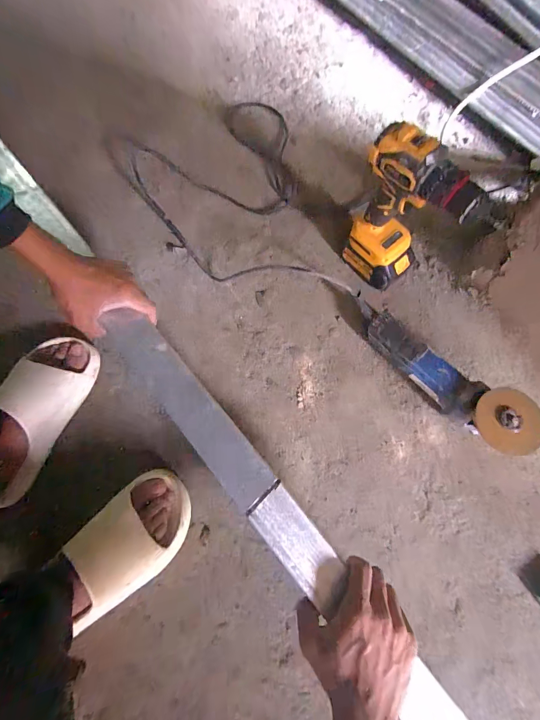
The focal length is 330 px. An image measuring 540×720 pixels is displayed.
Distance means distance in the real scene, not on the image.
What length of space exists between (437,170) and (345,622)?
1.558 feet

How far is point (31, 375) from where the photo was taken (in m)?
0.492

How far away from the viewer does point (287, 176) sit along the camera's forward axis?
66.3cm

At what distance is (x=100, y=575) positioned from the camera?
0.443 m

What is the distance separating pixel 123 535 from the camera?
46.4cm

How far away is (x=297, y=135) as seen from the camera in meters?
0.679

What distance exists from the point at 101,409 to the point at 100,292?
0.229 m

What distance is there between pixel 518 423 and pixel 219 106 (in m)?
0.818

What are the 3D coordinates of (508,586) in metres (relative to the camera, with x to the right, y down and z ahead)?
(0.330, 0.309, 0.474)

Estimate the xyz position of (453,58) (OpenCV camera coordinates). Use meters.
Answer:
(0.359, -0.589, 0.597)

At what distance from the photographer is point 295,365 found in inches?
22.01

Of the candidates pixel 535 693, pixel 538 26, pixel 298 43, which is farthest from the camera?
pixel 298 43

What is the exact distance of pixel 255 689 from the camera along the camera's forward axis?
1.523 ft

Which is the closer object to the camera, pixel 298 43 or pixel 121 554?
pixel 121 554

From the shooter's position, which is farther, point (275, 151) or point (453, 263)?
point (275, 151)

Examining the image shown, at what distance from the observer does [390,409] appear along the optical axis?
53.8 centimetres

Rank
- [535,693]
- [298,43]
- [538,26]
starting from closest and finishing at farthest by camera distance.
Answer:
[535,693] < [538,26] < [298,43]

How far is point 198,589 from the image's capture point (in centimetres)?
49.3

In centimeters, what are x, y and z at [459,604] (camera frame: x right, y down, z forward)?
(26.0, 33.0, 47.2)

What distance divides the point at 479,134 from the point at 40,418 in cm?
92.0

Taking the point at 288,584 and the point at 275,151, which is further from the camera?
the point at 275,151

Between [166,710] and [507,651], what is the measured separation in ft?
1.471

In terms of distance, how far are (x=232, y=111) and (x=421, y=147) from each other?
514mm
